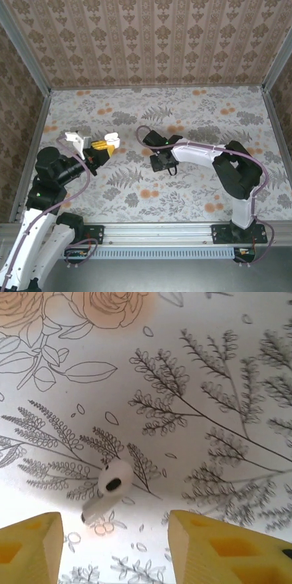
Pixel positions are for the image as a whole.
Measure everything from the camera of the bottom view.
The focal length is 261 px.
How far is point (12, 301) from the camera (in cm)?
10.1
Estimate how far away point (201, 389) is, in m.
0.104
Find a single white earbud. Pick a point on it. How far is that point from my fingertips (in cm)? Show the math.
Where the fingertips would meet: pixel (116, 522), depth ≈ 9.3 cm
Single white earbud: pixel (112, 481), depth ≈ 11.2 cm
Forward = object depth − fingertip depth = 11.2 − 9.3 = 1.9 cm
Right of the fingertips ≈ -0.1 cm
Down from the fingertips ≈ -1.1 cm
Straight-line distance = √(forward² + right² + down²) = √(1.9² + (-0.1)² + (-1.1)²) = 2.2 cm
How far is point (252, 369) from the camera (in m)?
0.102
